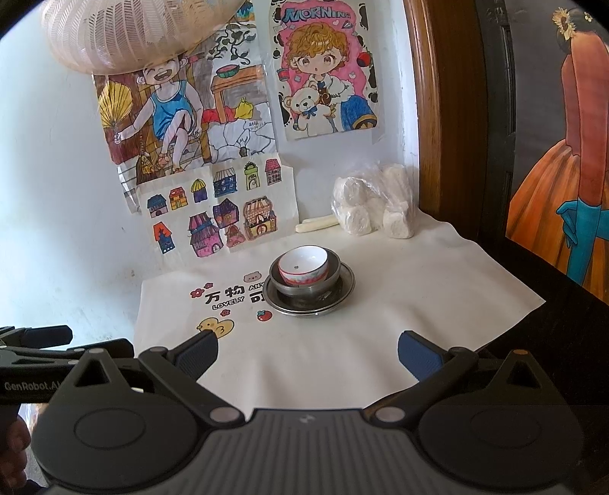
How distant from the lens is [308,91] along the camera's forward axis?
22.63 inches

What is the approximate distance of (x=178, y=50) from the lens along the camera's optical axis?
41.9 centimetres

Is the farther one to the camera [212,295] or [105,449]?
[212,295]

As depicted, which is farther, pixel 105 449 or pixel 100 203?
pixel 100 203

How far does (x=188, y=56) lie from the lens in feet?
1.438

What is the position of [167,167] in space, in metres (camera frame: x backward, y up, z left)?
(-0.550, 0.219, 0.318)

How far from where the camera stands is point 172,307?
54.5cm

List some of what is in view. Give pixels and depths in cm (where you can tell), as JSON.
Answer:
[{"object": "cream cloth", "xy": [381, 324], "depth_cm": 43.4}, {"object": "metal plate", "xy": [345, 291], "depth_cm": 48.1}, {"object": "pale stick", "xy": [316, 225], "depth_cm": 72.3}, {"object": "dark table", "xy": [533, 343]}]

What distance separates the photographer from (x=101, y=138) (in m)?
0.448

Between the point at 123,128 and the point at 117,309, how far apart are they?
49.9cm

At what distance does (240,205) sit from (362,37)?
55.9cm

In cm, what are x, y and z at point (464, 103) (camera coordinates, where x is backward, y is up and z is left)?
(-55.7, 42.3, -42.2)

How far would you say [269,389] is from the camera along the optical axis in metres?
0.366

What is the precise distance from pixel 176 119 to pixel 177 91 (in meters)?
0.065

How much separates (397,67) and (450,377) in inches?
32.26

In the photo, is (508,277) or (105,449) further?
(508,277)

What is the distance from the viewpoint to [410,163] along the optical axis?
73.0 cm

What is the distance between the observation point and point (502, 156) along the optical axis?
61.8 centimetres
